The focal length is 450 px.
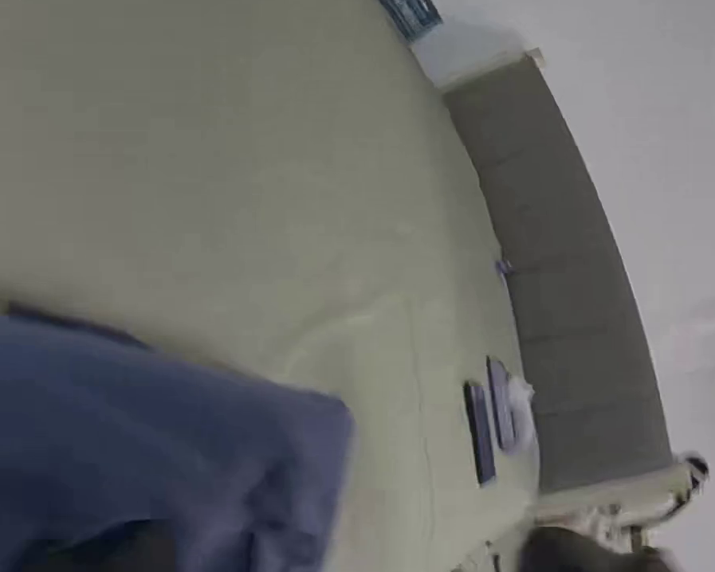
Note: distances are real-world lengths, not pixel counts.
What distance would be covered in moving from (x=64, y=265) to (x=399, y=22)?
121.4 centimetres

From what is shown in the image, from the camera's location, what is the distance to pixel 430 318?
1.858 ft

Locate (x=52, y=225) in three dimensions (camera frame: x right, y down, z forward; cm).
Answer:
(-13.5, -3.1, 17.1)

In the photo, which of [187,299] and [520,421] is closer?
[187,299]

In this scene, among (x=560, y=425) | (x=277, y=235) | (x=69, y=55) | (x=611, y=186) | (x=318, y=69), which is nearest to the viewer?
(x=69, y=55)

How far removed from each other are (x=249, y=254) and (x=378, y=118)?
0.421m

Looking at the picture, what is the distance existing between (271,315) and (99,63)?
193mm

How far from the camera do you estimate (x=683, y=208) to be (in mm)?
2017

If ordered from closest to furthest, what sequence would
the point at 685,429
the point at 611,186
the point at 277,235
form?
the point at 277,235 → the point at 611,186 → the point at 685,429

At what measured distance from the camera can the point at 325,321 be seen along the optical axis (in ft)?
1.147

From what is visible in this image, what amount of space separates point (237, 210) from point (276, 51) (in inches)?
8.85

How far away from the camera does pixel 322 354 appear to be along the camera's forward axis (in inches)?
13.15

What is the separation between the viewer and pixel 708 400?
4.018 m

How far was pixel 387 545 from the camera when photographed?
1.101ft

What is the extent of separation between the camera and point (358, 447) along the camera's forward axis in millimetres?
340

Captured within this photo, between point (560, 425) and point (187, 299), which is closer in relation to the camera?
point (187, 299)

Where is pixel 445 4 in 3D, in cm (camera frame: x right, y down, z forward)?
(23.8, -77.7, 108.1)

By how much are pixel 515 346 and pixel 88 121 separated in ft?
2.850

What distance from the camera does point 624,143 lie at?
1612mm

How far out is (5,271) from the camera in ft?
0.481

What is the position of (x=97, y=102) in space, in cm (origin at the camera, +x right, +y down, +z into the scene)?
(-13.9, -10.3, 20.8)

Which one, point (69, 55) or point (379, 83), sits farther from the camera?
point (379, 83)

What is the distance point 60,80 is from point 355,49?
562mm
